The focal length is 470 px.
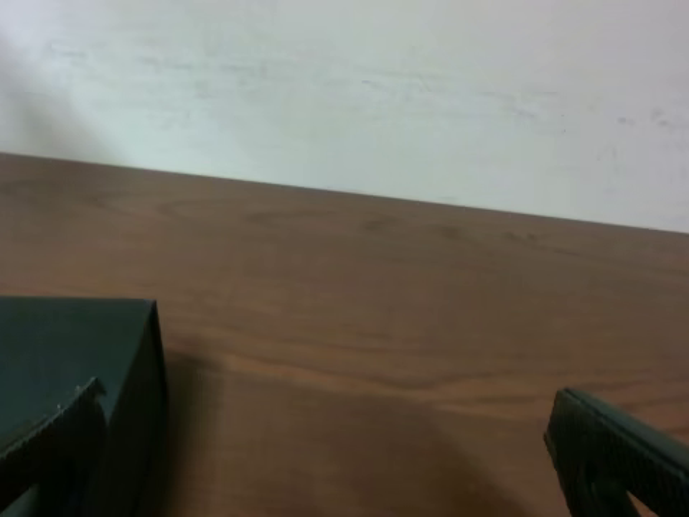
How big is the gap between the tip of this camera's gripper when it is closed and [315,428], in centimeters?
21.4

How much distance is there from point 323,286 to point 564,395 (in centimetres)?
34.6

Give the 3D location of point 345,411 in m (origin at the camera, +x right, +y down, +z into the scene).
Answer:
(0.000, 0.101, 0.310)

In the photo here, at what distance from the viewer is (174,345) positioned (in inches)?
13.58

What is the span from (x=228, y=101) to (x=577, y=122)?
41.7cm

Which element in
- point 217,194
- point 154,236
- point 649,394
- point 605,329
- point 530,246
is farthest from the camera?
point 217,194

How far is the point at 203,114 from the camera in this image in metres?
0.58

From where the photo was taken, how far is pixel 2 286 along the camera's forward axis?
38.1 centimetres

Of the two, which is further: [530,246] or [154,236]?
[530,246]

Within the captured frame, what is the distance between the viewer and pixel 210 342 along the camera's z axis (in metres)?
0.35

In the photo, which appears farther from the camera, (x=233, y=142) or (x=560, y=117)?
(x=233, y=142)

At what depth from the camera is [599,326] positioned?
421 mm

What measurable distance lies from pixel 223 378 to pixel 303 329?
8.0cm

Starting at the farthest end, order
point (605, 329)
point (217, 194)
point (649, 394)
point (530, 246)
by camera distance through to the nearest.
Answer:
point (217, 194) > point (530, 246) > point (605, 329) > point (649, 394)

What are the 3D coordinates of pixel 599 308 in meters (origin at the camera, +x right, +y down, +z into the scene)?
(0.238, 0.046, 0.446)

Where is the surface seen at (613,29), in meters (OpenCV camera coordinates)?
(0.284, -0.242, 0.501)

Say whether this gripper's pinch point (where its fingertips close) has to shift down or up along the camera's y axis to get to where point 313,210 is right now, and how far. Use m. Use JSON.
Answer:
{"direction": "up", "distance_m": 0.093}

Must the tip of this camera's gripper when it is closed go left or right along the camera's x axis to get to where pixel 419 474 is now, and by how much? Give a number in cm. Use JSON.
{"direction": "right", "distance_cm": 4.9}

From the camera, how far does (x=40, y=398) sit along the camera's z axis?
0.19 m

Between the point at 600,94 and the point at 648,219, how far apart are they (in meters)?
0.18

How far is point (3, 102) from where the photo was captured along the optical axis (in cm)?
59.5

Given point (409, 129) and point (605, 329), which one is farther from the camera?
point (409, 129)

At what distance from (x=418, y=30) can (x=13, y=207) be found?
49.1 centimetres

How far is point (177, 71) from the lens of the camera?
55.6cm

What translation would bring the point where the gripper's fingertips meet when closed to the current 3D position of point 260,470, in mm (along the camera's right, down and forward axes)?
(-44, 88, 172)

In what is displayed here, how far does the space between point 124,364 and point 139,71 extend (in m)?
0.47

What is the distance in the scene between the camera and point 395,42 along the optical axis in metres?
0.52
